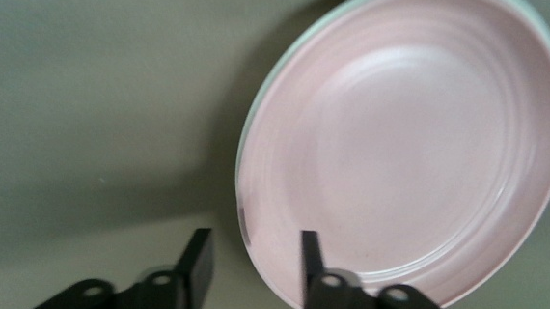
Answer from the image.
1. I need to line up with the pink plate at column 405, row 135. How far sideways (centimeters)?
right by 7.9cm
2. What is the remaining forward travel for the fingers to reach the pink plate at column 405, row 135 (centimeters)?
about 4.4cm
